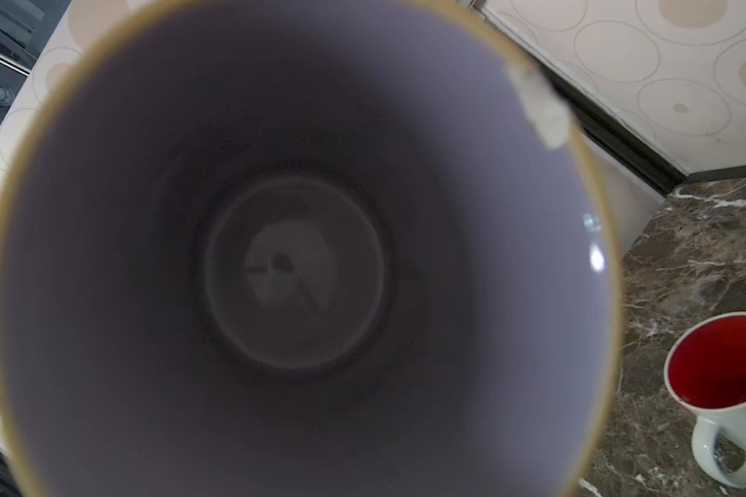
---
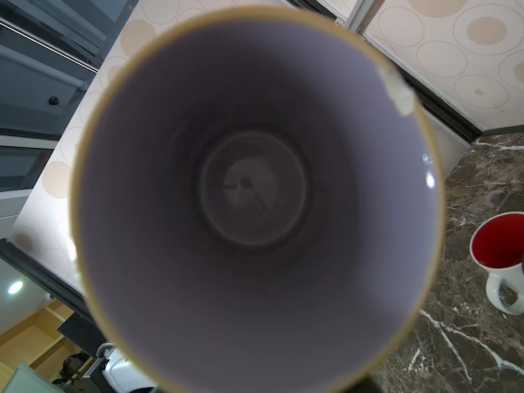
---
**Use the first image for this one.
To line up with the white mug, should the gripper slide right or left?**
right

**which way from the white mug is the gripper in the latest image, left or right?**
left

